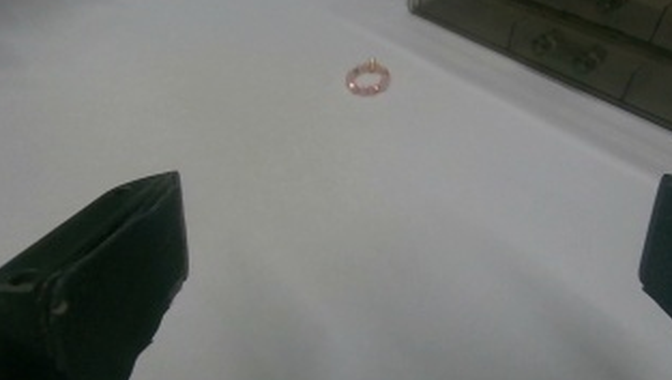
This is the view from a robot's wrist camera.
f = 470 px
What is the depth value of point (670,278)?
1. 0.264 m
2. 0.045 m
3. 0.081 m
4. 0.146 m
3. 0.081 m
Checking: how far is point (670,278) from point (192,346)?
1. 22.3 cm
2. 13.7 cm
2. 13.7 cm
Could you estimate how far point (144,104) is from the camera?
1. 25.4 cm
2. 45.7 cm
1. 25.4 cm
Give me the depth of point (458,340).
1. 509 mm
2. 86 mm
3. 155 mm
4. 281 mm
3. 155 mm
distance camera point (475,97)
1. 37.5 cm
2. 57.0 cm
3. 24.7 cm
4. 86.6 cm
3. 24.7 cm
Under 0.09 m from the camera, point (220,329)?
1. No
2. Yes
1. No
